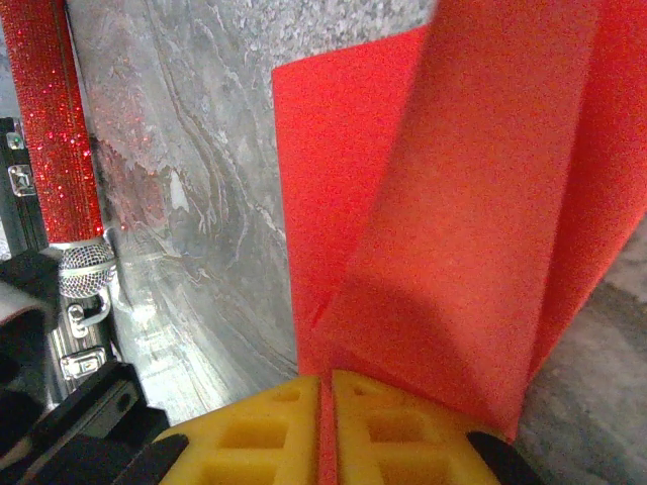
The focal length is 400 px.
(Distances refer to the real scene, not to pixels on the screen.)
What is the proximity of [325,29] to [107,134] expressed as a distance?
0.237 meters

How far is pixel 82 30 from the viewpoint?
25.9cm

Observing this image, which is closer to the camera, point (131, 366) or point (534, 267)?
point (534, 267)

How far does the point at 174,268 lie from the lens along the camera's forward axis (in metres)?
0.200

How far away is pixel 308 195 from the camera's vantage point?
0.298 feet

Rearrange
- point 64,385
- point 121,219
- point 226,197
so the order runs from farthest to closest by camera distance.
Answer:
point 64,385
point 121,219
point 226,197

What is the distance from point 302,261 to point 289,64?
4.6 centimetres

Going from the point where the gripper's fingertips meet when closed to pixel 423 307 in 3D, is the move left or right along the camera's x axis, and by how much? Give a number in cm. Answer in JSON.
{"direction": "right", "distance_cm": 1.7}

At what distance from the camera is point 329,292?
0.092 m

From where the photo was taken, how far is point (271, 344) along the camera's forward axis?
0.129 metres

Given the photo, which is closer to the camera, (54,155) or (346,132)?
(346,132)

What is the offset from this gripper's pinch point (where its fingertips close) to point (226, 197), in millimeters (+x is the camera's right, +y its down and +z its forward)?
(-34, -51, 40)

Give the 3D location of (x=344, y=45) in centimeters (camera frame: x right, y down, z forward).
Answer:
(0.4, -3.8, 7.6)

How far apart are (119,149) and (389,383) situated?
0.761 feet

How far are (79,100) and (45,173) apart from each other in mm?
60

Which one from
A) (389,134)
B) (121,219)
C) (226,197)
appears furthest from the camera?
(121,219)

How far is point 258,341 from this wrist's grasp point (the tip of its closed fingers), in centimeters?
5.0

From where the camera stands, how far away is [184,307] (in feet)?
0.661

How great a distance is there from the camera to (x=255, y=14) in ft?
0.321

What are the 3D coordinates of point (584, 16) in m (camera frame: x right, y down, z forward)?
(0.030, -0.026, 0.045)

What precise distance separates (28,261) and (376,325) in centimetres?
7.8

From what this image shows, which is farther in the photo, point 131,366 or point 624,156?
point 131,366

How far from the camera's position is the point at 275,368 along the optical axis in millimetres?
131

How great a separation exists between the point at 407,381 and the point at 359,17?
0.070m

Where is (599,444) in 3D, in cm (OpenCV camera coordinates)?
(3.8, 2.8, 5.4)

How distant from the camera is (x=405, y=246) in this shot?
0.231 feet

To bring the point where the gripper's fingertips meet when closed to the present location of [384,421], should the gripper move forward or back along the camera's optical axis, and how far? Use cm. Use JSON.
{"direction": "back", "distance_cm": 2.2}
